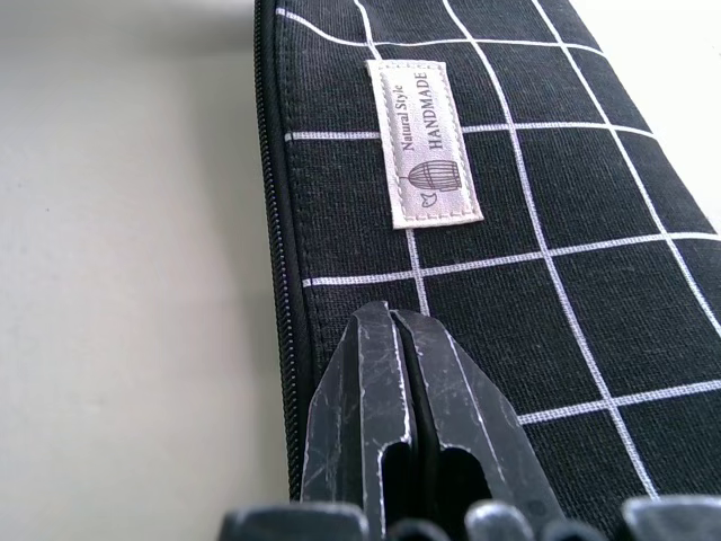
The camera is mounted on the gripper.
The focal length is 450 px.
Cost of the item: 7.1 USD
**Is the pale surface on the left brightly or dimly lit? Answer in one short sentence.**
The pale surface on the left is brightly lit.

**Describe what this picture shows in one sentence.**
A dark gripper is at a black fabric case with a white grid pattern, a zip along its edge and a small sewn-on label, lying on a pale surface.

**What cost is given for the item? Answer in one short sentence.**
The cost given is 7.1 USD.

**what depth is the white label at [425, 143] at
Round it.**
Maybe 13 centimetres.

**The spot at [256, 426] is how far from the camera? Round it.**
10 centimetres or so.

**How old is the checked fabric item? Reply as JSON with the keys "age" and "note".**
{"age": null, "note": "The photo can't show how old the item is."}

